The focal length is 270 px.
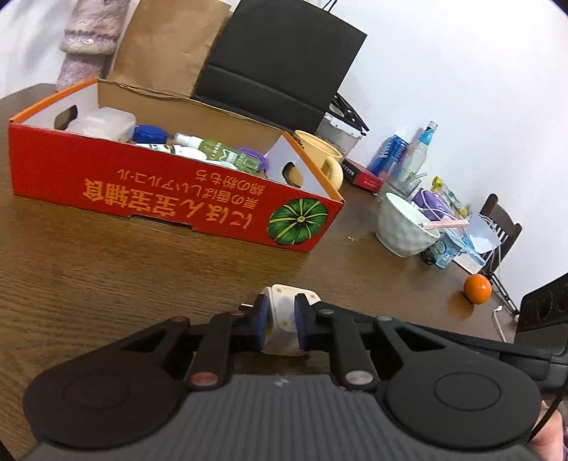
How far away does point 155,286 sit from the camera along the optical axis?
170mm

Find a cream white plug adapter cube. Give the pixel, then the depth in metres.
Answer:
(284, 319), 0.147 metres

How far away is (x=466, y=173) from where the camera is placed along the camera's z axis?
0.80 metres

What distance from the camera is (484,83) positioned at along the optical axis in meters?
0.57

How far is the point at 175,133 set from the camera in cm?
37.0

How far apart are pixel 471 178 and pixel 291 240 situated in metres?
0.93

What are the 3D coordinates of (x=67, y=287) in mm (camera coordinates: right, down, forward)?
(-141, 33, 130)

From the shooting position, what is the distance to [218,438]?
39 mm

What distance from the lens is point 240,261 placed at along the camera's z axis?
9.20 inches

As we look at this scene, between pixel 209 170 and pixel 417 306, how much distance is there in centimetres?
30.4

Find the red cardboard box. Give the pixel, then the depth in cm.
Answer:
(170, 198), 20.3 cm

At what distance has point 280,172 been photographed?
1.253ft

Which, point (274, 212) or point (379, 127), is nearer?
point (274, 212)

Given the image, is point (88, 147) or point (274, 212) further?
point (274, 212)

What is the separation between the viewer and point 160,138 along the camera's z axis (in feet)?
1.07

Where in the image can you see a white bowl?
(405,227)

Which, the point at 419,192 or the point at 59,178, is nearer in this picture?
the point at 59,178

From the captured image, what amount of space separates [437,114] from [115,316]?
0.87m

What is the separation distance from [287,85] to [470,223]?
2.027 ft

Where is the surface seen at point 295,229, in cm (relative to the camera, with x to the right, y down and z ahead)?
(1.3, -0.6, 26.4)
